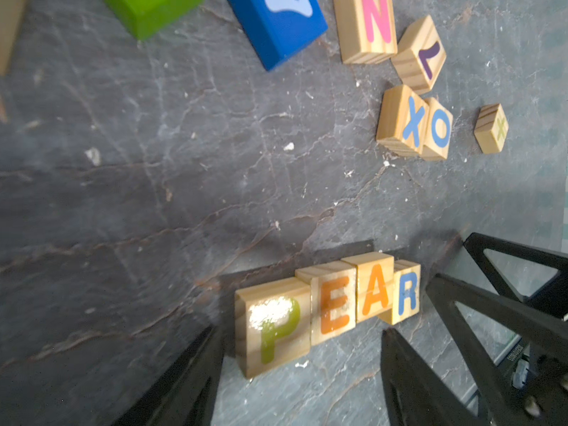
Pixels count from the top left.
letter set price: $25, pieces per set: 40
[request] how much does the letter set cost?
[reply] the letter set costs $25.
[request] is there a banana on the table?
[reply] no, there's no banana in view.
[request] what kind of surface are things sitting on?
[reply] they're on a dark grey surface with a cracked, stone-like pattern.
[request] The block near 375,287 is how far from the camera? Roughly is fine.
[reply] I'd estimate 127 mm.
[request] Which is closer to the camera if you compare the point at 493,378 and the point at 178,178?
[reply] I'd say the point at 178,178.
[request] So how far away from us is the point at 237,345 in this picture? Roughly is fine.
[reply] Somewhere near 101 mm.
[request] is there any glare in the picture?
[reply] yes, light is reflecting off the shiny surface and one of the letters.
